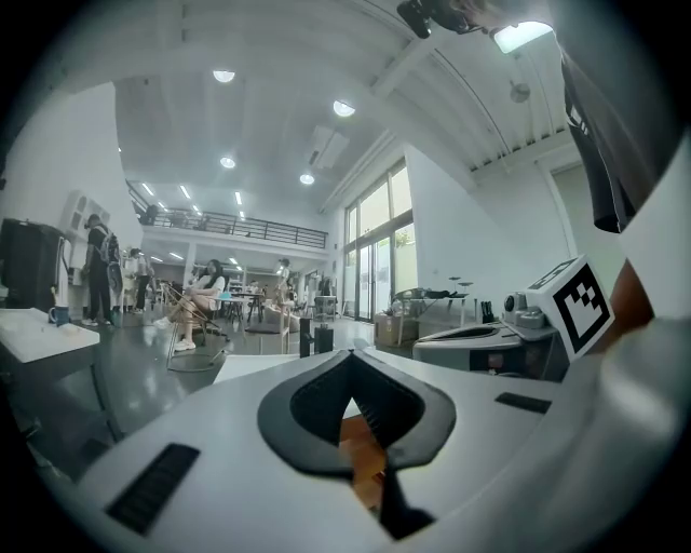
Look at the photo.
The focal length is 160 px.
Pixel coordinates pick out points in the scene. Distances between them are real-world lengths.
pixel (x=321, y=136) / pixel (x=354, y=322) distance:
5.43 m
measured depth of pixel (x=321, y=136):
3.77 m
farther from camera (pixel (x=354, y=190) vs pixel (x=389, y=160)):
pixel (x=354, y=190)
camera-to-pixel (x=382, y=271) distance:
4.22 m
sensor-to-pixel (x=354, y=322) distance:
4.60 m
